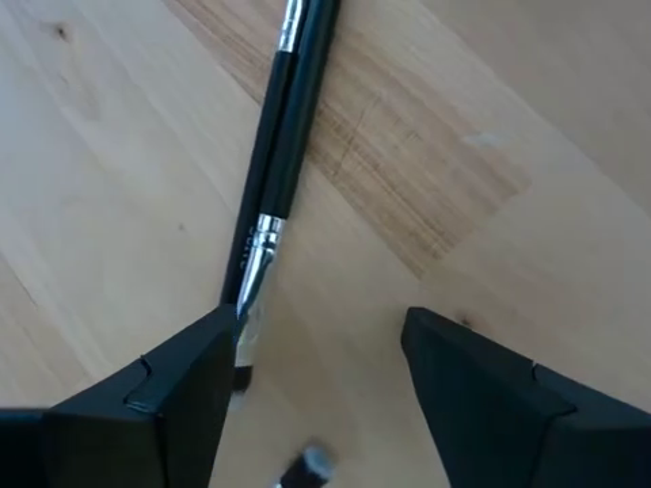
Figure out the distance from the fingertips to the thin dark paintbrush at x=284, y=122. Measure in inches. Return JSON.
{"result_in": 2.0}
